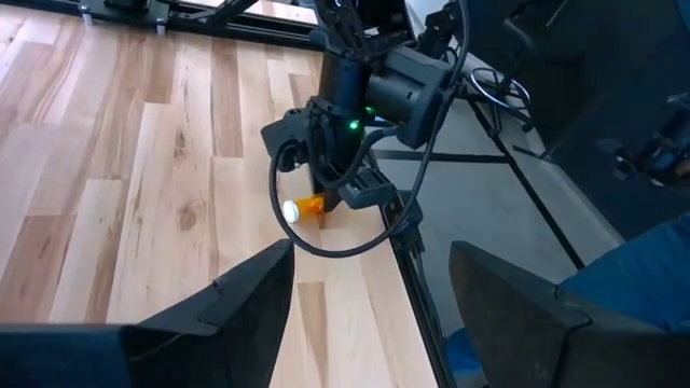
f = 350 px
What distance is the spot at pixel x=546, y=308 from the camera at? I need it in m.
0.065 metres
Is it the spot at pixel x=564, y=155 or the spot at pixel x=519, y=301 that's farther from the camera?
The spot at pixel x=564, y=155
Need depth of the spot at pixel x=151, y=32 from the camera. I need it in m.
0.597 metres
Roughly how far is the spot at pixel x=287, y=165 from the spot at pixel x=516, y=102 in the actual scene? I need it in m.
2.520 metres
